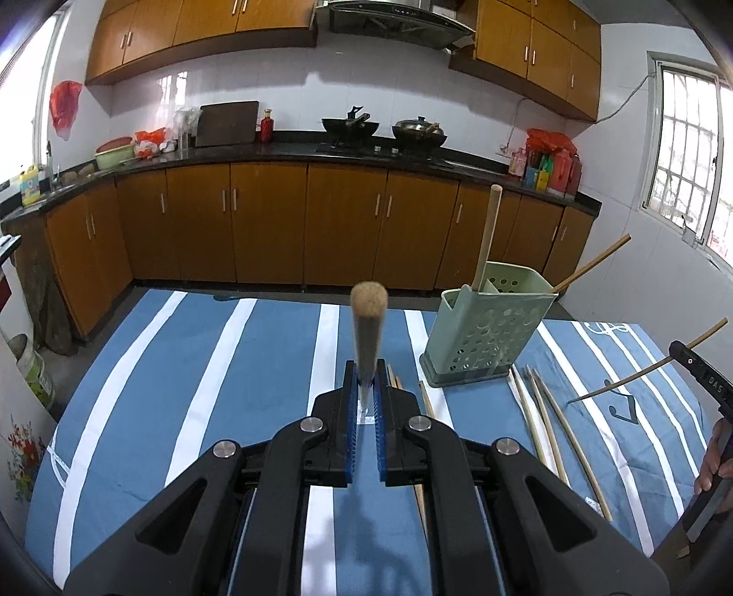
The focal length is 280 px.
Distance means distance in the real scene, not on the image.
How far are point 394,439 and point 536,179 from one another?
219.8cm

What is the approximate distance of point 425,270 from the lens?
5.185 ft

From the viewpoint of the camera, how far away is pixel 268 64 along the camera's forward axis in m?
1.248

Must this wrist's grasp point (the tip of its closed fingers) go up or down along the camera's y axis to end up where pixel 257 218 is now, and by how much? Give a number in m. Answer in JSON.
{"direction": "up", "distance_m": 0.422}

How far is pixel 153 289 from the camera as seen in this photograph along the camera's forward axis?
397mm

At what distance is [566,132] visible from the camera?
158.5 cm

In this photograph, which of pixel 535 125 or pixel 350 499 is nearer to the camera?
pixel 350 499

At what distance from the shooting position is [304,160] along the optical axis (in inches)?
45.78

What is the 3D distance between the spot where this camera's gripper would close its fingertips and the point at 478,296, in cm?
16.0

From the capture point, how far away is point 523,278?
317 mm

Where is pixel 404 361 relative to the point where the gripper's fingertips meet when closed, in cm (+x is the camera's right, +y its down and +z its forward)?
(5.1, 4.8, 22.8)

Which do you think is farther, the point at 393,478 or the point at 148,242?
the point at 148,242

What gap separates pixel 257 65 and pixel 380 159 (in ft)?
3.643

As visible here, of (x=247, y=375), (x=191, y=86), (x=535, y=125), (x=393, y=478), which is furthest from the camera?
(x=535, y=125)

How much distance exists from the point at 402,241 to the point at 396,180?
1.085ft

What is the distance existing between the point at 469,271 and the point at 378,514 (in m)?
1.583

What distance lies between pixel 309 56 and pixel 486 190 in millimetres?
1364

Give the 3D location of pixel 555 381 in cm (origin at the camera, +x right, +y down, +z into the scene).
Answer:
(28.8, 12.8, 34.8)

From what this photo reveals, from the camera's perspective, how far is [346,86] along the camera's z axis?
4.620 feet

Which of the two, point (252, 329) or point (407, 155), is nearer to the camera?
point (252, 329)

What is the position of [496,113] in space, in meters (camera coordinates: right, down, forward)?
(0.939, -1.322, 1.552)

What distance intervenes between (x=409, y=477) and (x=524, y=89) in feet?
7.234

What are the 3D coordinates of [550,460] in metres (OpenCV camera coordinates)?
(0.215, 0.189, 0.236)

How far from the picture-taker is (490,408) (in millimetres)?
304

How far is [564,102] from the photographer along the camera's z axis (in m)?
1.206

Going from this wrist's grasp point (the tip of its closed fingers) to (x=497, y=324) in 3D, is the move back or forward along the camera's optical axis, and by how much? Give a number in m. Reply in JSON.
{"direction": "forward", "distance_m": 0.150}

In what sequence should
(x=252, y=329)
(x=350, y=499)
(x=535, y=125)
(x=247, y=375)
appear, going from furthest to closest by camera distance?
(x=535, y=125), (x=252, y=329), (x=247, y=375), (x=350, y=499)
